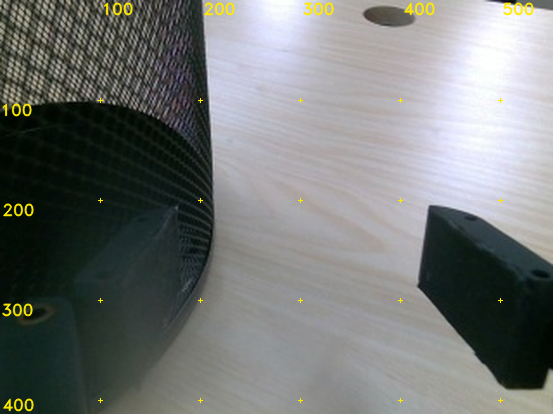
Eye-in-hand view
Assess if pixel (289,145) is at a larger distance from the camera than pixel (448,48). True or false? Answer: False.
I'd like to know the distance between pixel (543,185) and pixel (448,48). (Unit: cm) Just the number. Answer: 16.2
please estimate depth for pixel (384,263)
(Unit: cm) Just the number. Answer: 18.0
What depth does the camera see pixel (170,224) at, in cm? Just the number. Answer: 9.0
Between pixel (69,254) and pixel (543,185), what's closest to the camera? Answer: pixel (69,254)
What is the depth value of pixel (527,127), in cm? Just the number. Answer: 25.3
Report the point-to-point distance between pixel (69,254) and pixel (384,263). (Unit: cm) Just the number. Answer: 13.7
